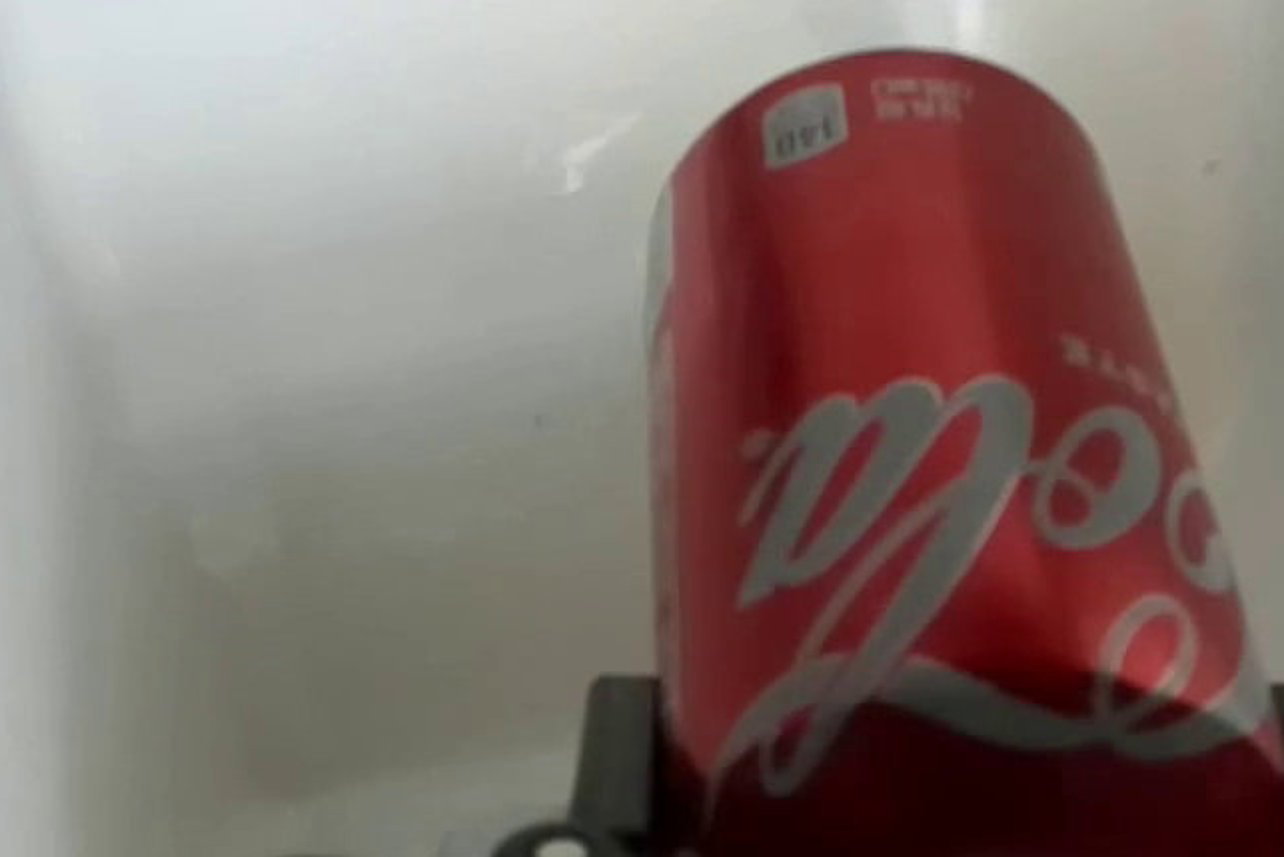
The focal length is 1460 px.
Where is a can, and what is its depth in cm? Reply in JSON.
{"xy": [977, 774], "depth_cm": 12.8}
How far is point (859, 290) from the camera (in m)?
0.157
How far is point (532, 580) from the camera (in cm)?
40.4
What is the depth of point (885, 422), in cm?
14.7
